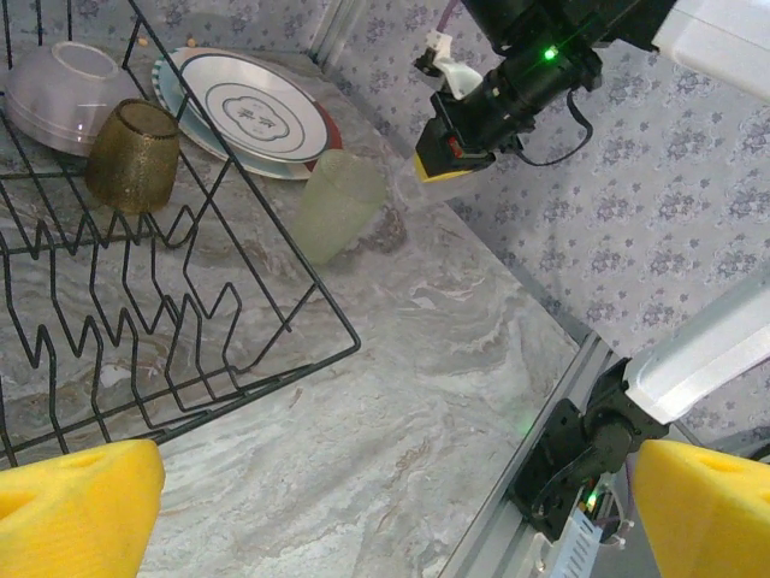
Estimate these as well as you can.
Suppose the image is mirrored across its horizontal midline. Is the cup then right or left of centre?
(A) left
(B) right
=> A
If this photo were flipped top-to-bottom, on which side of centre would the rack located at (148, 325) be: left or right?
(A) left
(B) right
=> A
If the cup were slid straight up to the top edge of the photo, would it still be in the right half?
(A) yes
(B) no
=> B
